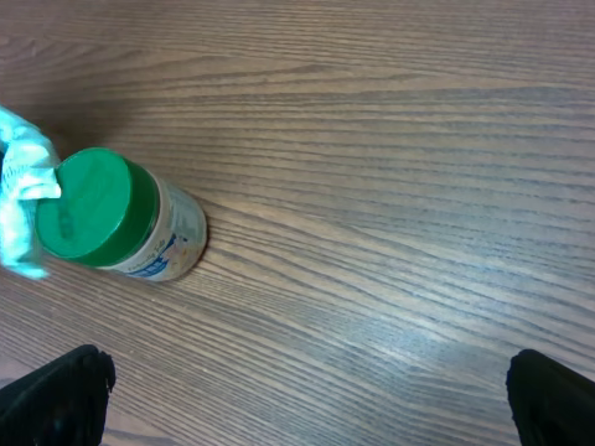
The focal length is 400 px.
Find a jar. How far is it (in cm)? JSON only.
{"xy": [120, 224], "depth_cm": 21.4}
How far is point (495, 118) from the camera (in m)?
0.262
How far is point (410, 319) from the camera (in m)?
0.239
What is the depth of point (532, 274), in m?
0.228
